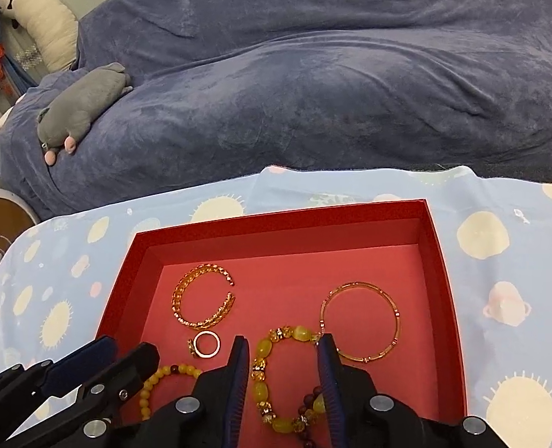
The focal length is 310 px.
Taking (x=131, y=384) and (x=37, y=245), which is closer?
(x=131, y=384)

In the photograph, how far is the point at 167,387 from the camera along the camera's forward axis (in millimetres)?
202

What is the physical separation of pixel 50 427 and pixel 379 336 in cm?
19.3

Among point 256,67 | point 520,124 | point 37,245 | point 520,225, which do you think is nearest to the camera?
point 520,225

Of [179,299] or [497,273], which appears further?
[179,299]

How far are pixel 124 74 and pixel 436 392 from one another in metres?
1.37

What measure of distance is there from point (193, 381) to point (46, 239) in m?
0.42

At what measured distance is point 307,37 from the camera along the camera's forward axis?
81.9 cm

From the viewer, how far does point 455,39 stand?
0.66 m

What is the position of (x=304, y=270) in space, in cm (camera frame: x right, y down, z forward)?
(2.2, 3.6, 24.3)

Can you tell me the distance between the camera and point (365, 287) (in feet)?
0.71

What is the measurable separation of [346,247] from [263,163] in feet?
1.86

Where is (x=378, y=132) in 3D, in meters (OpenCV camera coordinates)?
(0.233, -0.218, 0.671)

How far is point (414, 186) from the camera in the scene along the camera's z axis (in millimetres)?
273

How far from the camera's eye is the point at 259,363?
0.20 m

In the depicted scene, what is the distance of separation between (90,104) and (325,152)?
827mm

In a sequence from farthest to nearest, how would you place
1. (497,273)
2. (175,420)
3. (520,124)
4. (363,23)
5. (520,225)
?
1. (363,23)
2. (520,124)
3. (520,225)
4. (497,273)
5. (175,420)

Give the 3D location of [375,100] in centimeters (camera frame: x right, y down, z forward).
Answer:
(21.5, -28.1, 62.8)

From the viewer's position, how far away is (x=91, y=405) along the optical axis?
0.290 ft

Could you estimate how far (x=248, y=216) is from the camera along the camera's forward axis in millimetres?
232

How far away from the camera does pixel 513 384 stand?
0.13 metres

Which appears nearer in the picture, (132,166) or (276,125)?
(276,125)

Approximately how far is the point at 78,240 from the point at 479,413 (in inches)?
19.51
